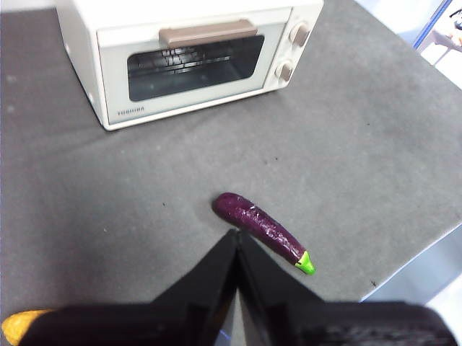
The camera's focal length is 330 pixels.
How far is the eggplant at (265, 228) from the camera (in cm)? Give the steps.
Real size ~ 15.4 cm
Opposite edges: (217, 197), (309, 257)
Size in the image = sqrt((309 - 217)**2 + (257 - 197)**2) = 110 px
Depth = focal length * real size / size in the image = 330 * 15.4 / 110 = 46.2 cm
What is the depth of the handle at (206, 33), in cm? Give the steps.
Real size ~ 13.2 cm
Opposite edges: (160, 39), (256, 28)
Size in the image = sqrt((256 - 160)**2 + (39 - 28)**2) = 97 px
Depth = focal length * real size / size in the image = 330 * 13.2 / 97 = 44.9 cm
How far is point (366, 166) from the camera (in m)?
0.618
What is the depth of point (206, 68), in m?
0.509
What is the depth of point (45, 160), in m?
0.479
